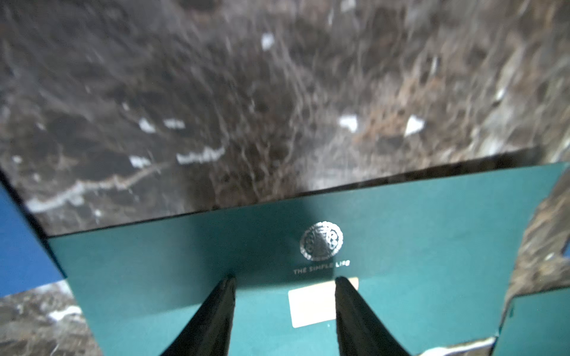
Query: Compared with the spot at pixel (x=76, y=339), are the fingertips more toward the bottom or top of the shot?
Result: The fingertips are nearer the top of the shot than the spot at pixel (x=76, y=339).
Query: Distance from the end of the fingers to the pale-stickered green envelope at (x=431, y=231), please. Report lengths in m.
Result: 0.08 m from the fingertips.
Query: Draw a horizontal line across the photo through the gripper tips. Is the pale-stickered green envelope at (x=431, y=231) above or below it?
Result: In the photo, the pale-stickered green envelope at (x=431, y=231) is above the gripper tips.
